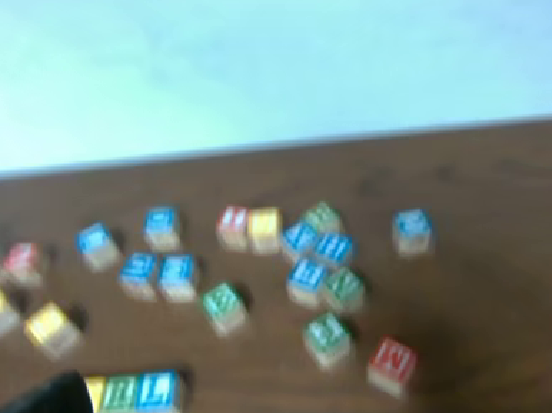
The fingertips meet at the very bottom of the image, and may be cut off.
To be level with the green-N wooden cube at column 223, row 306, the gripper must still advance 28.5cm.
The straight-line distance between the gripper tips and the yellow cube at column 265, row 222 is 39.5cm.
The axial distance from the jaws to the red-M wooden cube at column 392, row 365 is 22.3cm.
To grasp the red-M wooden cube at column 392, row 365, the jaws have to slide right.
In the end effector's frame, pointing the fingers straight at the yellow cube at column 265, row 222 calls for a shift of 5.2cm to the left and 11.8cm down.
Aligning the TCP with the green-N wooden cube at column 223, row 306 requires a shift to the left.
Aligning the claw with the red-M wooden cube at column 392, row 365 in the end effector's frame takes 6.2cm to the right and 17.8cm down.
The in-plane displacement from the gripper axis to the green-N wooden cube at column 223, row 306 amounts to 8.3cm to the left and 16.4cm down.
